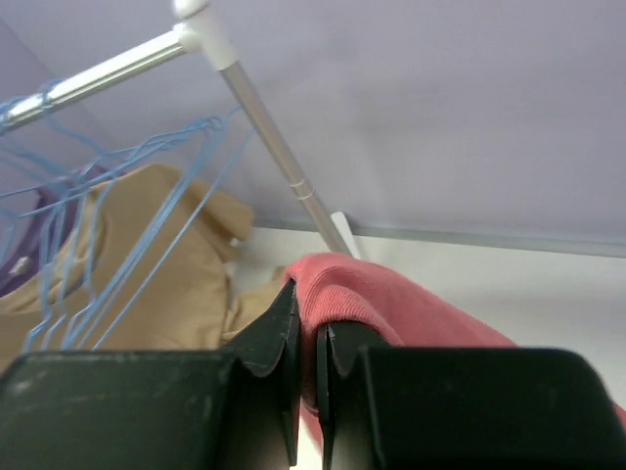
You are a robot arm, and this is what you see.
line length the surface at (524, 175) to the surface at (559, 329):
21.2 centimetres.
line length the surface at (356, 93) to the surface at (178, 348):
47.4 centimetres.
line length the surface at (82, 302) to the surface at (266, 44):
42.6 centimetres.
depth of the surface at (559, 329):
50.6 centimetres.
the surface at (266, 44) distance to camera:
52.0 centimetres.
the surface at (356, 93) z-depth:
53.0 centimetres.
